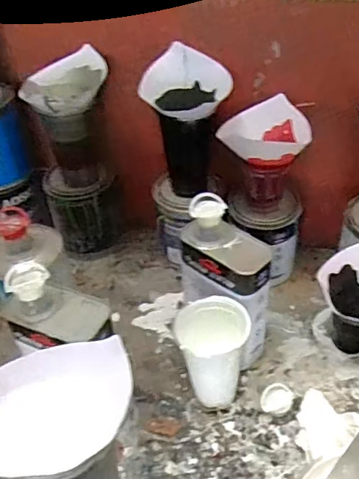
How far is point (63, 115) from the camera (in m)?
0.70
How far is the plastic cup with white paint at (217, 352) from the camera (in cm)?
64.5
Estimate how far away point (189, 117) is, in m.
0.70
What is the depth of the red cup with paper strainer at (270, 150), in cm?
73.6
